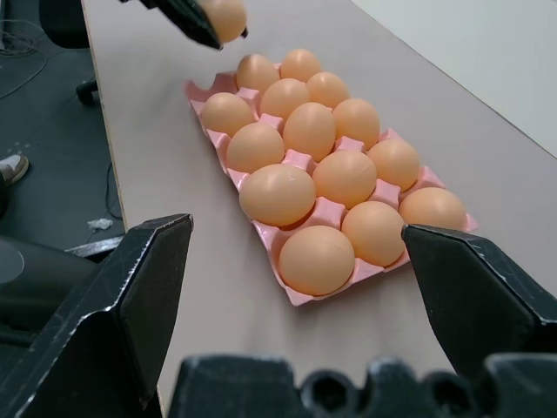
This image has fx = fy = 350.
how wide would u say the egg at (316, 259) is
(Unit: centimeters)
4.3

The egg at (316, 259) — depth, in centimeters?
18.9

